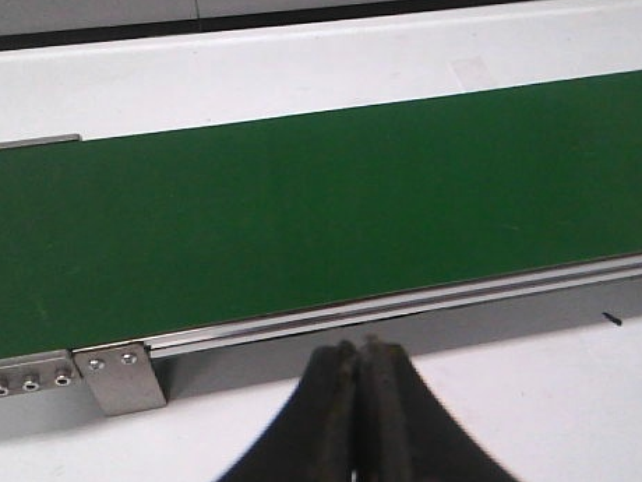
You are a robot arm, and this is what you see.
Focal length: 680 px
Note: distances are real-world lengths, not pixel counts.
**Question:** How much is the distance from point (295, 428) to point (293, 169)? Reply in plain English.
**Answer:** The real-world distance between point (295, 428) and point (293, 169) is approximately 33.4cm.

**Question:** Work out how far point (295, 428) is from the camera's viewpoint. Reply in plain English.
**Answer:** Point (295, 428) lies at roughly 9.0cm from the camera.

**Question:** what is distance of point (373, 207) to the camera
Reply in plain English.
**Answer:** The z-distance from the camera to point (373, 207) is 39.7cm.

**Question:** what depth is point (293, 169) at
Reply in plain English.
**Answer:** The camera sees point (293, 169) at a depth of 41.7cm.

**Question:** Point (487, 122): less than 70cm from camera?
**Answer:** yes

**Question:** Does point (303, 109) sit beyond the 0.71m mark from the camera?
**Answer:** no

